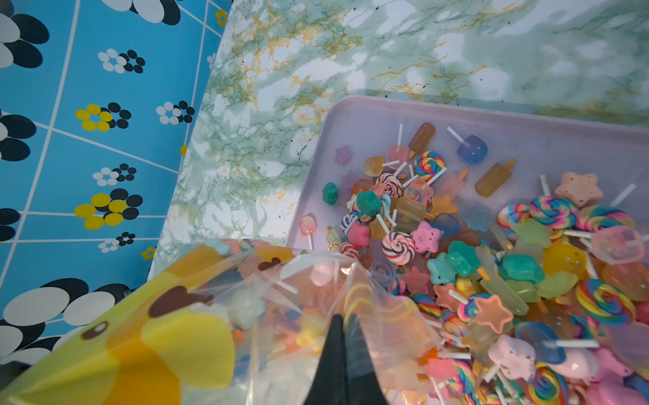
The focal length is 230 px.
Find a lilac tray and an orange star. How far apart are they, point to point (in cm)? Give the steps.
Lilac tray: at (553, 146), depth ≈ 17.4 cm
Orange star: at (494, 315), depth ≈ 14.3 cm
Gap across the image ≈ 12.6 cm
Depth gap = 17.4 − 14.3 = 3.1 cm
Straight-line distance = √(gap across the image² + depth gap²) = √(12.6² + 3.1²) = 13.0 cm
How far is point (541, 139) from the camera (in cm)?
17.9
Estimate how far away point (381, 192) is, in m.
0.22
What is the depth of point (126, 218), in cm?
49.8
